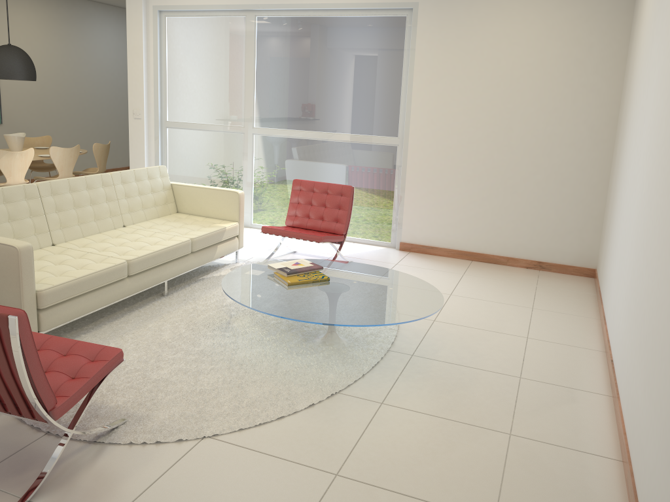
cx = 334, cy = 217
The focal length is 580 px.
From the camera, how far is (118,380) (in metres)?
3.35

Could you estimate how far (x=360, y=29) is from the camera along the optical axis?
254 inches

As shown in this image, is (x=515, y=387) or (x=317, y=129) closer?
(x=515, y=387)

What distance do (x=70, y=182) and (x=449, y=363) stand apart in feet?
10.8

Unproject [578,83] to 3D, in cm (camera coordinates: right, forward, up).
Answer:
(239, 567, 131)

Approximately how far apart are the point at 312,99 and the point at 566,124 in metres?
2.81

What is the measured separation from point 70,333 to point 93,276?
0.44 meters

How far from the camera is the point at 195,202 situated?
5.82 m

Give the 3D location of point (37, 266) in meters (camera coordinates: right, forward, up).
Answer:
(-2.04, 3.98, -0.34)

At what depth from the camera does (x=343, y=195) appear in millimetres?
5878

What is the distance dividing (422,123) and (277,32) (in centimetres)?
206

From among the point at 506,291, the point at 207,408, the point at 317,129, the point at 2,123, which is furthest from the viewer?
the point at 2,123

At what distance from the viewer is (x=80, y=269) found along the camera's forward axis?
13.2 feet

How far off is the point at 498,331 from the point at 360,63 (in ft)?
11.5

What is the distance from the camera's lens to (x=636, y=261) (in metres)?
3.27

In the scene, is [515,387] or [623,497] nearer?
[623,497]

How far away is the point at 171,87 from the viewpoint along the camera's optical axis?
7488 mm

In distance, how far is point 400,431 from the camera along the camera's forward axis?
300 cm

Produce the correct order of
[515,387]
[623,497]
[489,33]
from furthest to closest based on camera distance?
[489,33] > [515,387] > [623,497]

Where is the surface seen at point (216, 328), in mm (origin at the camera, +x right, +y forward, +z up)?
(-851, 4151, -801)

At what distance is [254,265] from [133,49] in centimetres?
441

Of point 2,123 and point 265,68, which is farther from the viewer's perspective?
point 2,123

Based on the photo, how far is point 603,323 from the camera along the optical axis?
14.7ft
